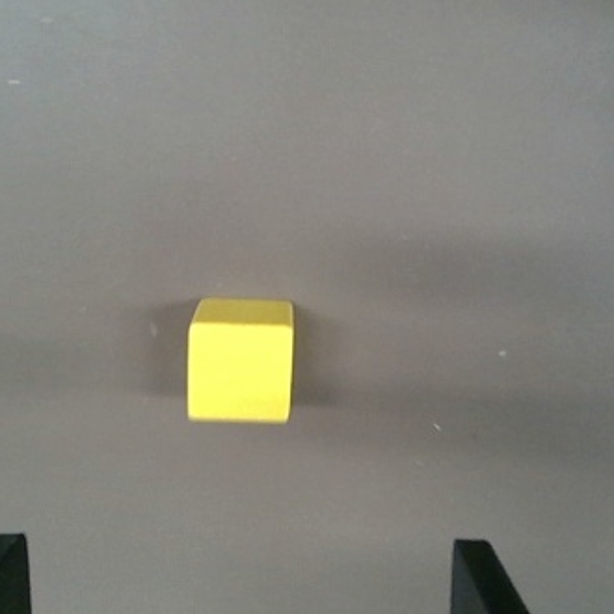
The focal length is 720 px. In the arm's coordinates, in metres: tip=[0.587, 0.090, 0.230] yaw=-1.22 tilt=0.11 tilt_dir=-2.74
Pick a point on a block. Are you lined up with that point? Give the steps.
Block: pixel (239, 337)
Spot straight below the gripper: (265, 336)
Error right in the picture ~ -0.013 m
Error up in the picture ~ -0.001 m
Picture right, in the arm's axes = (cos(yaw), sin(yaw)) = (cos(-1.22), sin(-1.22)) = (0.344, -0.939)
Picture up, in the arm's axes = (-sin(yaw), cos(yaw)) = (0.939, 0.344)
Move = error right * picture right + error up * picture up = -0.013 * (0.344, -0.939) + (-0.001) * (0.939, 0.344) = (-0.005, 0.012) m
Target = tip + move = (0.587, 0.090) + (-0.005, 0.012) = (0.582, 0.102) m
Length of the move = sqrt((-0.005)**2 + 0.012**2) = 0.013 m
Lined up (within 0.02 m)? 0.013 < 0.02, so yes
